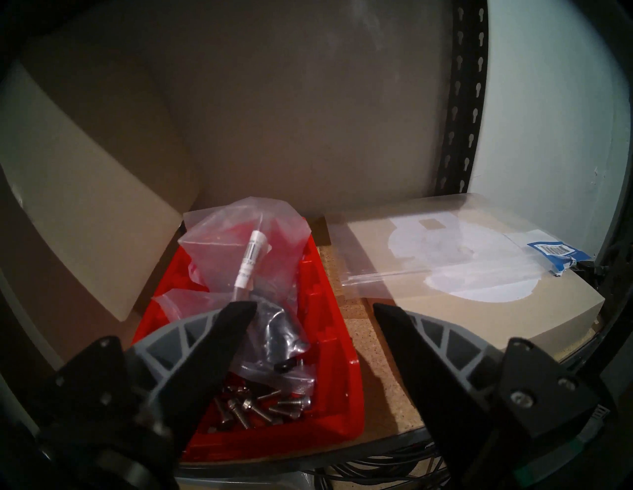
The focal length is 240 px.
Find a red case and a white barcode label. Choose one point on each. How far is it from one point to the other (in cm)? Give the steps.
Red case: pixel (335, 419), depth ≈ 10.3 cm
White barcode label: pixel (258, 240), depth ≈ 13.5 cm
Difference in the image plane ≈ 9.3 cm
Depth difference = 13.5 − 10.3 = 3.2 cm
Distance = √(difference in the image plane² + depth difference²) = √(9.3² + 3.2²) = 9.8 cm
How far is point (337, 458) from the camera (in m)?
0.12
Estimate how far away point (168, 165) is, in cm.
21.7
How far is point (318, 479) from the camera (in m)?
0.31
